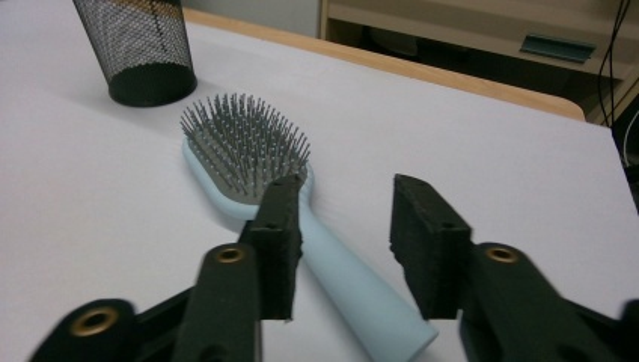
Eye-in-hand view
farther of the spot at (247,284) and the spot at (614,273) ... spot at (614,273)
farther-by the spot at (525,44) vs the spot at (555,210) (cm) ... 94.6
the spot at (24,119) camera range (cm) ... 27.6
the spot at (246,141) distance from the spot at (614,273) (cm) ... 24.3
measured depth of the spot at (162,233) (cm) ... 20.1
